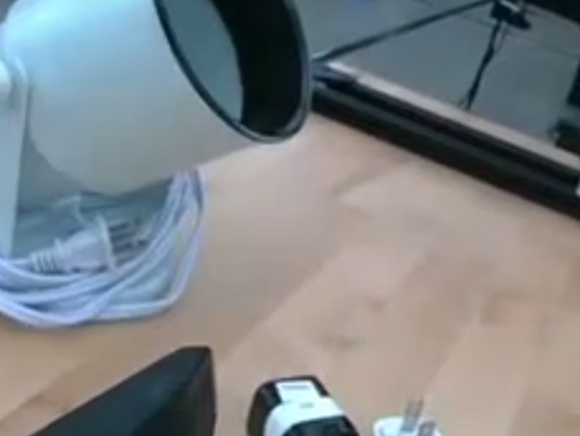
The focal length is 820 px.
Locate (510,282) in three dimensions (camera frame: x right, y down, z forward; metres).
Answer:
(0.151, 0.044, 0.549)

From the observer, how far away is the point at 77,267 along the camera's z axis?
40.3 cm

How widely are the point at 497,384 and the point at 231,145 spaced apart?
201 mm

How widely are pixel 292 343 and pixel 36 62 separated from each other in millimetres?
185

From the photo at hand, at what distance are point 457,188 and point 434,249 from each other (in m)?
0.122

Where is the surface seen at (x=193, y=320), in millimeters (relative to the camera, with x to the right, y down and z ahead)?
(-48, 53, 432)

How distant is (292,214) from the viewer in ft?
1.852

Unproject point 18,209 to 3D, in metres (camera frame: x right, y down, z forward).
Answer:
(-0.124, -0.004, 0.397)

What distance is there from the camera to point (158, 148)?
1.186 ft

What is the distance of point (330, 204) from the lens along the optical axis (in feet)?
1.939

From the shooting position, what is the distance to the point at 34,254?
0.398m

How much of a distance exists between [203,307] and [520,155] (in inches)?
15.94

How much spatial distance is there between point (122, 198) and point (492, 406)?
0.217 m

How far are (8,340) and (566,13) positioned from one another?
970 mm

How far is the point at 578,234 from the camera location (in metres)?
0.649

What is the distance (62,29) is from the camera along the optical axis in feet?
1.149

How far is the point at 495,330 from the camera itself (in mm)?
487

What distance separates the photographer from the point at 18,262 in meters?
0.396
